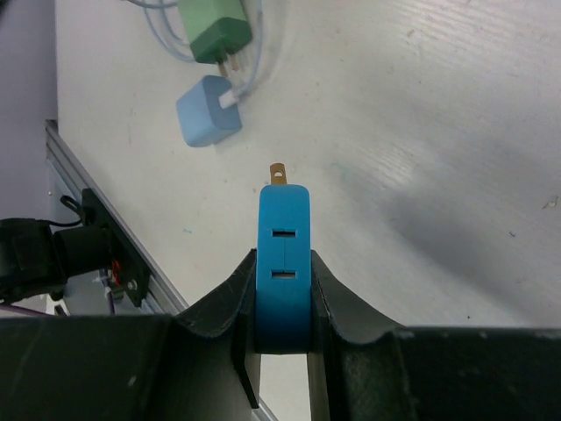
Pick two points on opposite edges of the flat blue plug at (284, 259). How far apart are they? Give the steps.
Physical size ≈ 1.6 cm
Edge pixels: (257, 259), (310, 259)
Size in pixels = 310 - 257 = 53 px
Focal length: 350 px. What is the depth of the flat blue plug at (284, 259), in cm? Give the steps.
Depth = focal length × physical size / size in pixels = 350 × 1.6 / 53 = 10.6 cm
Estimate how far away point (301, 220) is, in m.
0.107
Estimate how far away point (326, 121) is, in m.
0.213
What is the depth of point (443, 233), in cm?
17.6
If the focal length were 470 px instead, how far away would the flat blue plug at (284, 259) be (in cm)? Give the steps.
Depth = focal length × physical size / size in pixels = 470 × 1.6 / 53 = 14.2 cm
